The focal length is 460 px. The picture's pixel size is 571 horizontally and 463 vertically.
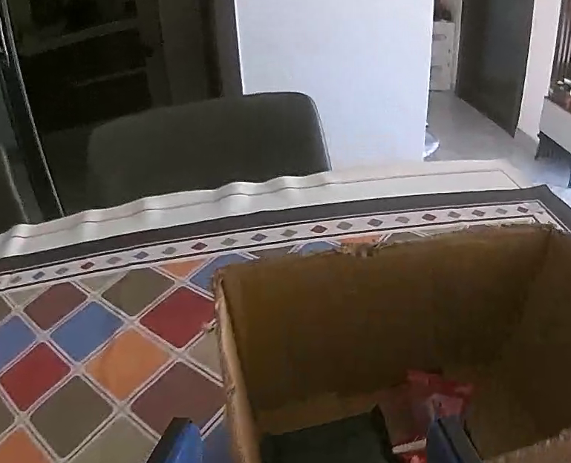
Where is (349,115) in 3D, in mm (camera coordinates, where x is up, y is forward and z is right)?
(379, 1437, 200)

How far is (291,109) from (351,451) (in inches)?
20.89

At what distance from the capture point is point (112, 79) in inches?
116.97

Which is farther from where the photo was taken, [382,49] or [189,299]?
[382,49]

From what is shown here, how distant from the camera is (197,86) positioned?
1477mm

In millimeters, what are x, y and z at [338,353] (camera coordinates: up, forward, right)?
(-84, 305, 36)

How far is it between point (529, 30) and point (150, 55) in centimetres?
227.7

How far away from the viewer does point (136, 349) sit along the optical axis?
411 mm

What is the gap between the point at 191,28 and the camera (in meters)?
1.350

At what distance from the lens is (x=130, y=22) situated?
2.827 meters

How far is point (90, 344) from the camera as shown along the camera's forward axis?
0.420m

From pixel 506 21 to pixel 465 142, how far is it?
1.054m

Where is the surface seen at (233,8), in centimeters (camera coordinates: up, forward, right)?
(64.3, 119.2, -15.3)

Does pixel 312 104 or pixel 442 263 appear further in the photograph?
pixel 312 104

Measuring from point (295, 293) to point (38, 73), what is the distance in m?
3.420

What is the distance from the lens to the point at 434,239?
26.8 centimetres

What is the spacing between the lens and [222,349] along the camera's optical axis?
20.5 cm

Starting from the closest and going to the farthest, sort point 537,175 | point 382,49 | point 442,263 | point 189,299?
point 442,263 → point 189,299 → point 382,49 → point 537,175

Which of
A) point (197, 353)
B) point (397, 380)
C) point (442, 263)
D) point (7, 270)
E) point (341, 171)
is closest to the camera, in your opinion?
point (442, 263)

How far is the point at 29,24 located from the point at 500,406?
3722 millimetres

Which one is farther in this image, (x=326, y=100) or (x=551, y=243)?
(x=326, y=100)

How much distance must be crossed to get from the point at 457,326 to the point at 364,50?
3.933 ft

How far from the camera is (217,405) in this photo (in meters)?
0.352
